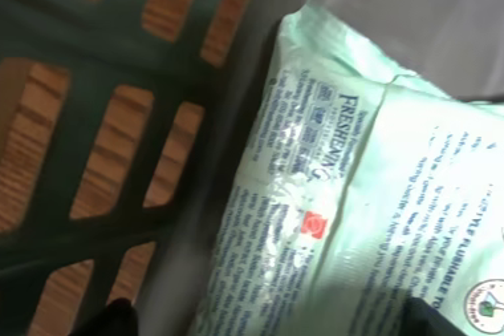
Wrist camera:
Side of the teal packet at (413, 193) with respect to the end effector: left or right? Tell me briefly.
Should be right.
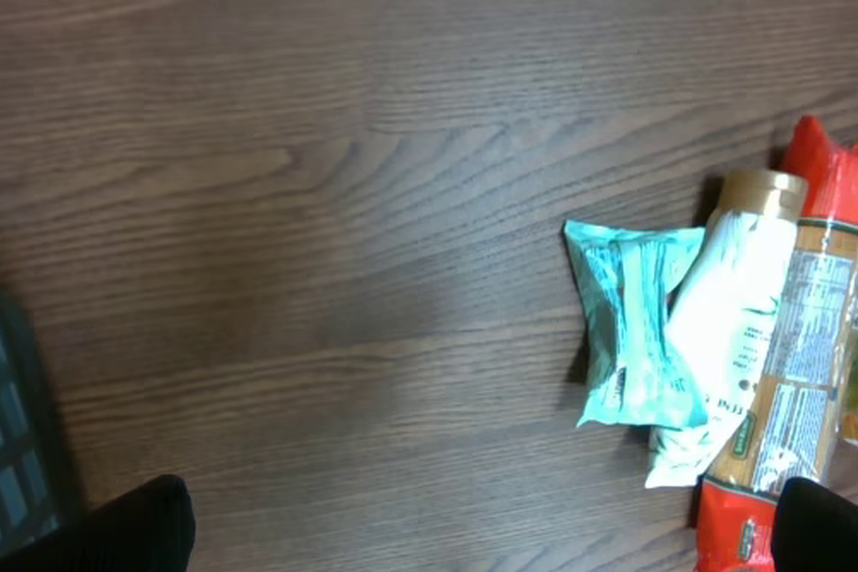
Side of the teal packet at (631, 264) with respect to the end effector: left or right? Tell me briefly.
Should be right.
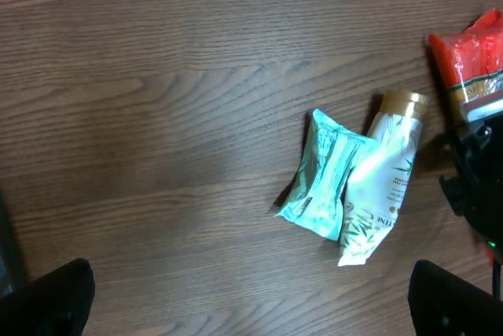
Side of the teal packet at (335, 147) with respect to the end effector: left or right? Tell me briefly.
Should be right.
